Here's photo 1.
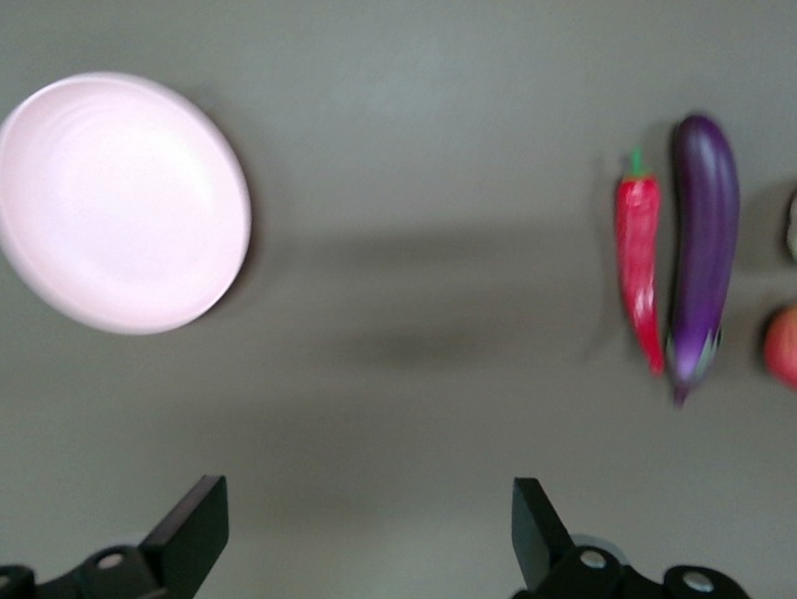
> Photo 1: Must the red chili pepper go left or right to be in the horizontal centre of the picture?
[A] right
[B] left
B
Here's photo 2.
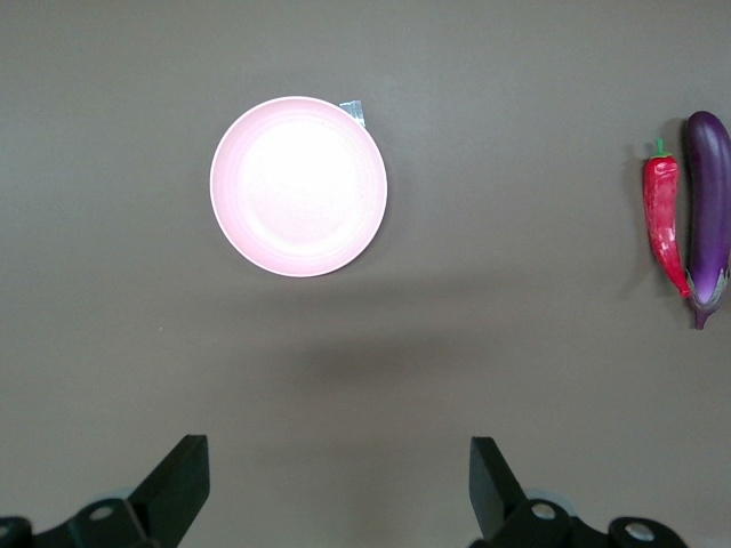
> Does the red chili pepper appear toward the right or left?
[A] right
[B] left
A
